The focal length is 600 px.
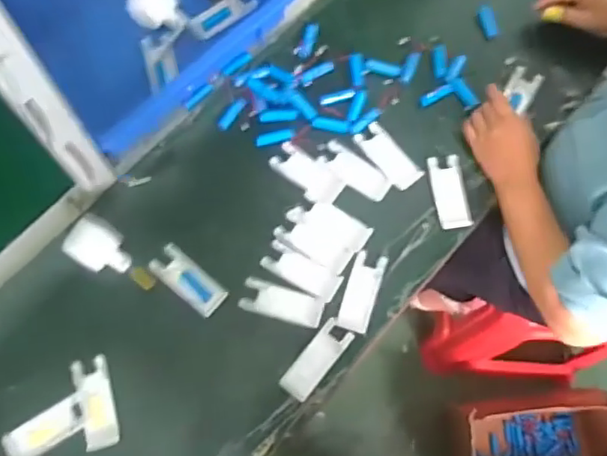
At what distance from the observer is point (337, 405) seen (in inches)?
63.65

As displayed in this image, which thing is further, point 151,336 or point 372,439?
point 372,439

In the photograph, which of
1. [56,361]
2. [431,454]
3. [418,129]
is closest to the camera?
[56,361]

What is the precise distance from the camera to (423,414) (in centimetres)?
159.8

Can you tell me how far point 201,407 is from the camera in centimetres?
78.9

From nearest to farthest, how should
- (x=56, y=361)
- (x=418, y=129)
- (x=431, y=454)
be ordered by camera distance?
(x=56, y=361)
(x=418, y=129)
(x=431, y=454)

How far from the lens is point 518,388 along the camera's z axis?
1.56 metres

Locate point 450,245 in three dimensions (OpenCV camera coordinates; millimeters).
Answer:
(205, 25, 833)

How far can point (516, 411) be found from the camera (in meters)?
1.56

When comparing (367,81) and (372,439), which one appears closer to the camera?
(367,81)

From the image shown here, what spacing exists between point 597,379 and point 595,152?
120.1cm

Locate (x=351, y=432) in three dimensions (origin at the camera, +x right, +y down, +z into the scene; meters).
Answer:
(0.128, 0.550, 1.607)

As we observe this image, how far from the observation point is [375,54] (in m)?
0.93

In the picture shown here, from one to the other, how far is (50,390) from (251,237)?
32.2 cm

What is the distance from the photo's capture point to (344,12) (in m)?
0.96

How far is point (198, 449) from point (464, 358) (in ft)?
2.85

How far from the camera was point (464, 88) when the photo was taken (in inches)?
35.35

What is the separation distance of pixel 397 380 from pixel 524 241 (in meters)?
0.92

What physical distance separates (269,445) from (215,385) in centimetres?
10.8

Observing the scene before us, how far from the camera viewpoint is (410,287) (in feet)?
2.68

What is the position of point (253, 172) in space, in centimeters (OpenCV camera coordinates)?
(-7.1, -8.0, 85.3)

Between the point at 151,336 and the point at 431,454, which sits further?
the point at 431,454

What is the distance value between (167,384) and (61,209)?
0.30m
